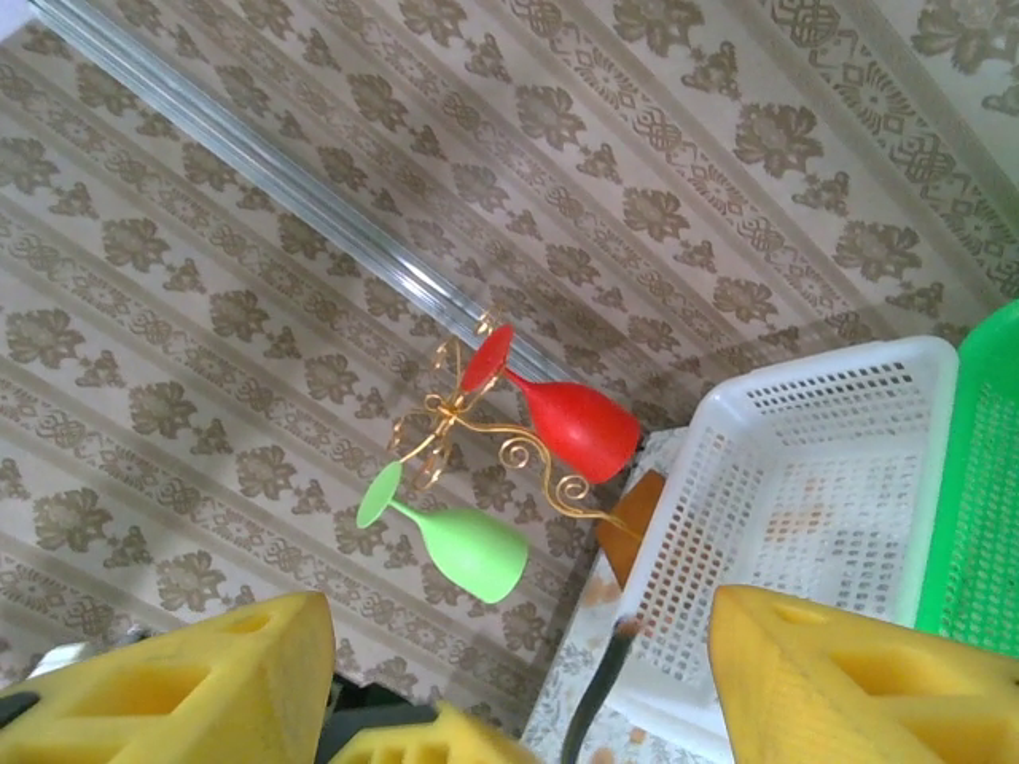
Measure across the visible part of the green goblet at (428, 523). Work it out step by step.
Physical size ≈ 18.5 cm
Edge pixels: (368, 487), (520, 578)
Size in pixels = √((520 − 368)² + (578 − 487)²) = 177 px
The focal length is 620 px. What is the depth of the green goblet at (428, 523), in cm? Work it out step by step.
Distance = focal length × physical size ÷ size in pixels = 620 × 18.5 ÷ 177 = 64.8 cm
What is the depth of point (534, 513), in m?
0.903
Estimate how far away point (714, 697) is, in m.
0.573
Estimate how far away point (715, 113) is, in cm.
48.0
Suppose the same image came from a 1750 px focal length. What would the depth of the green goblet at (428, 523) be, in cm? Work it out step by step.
Distance = focal length × physical size ÷ size in pixels = 1750 × 18.5 ÷ 177 = 182.9 cm
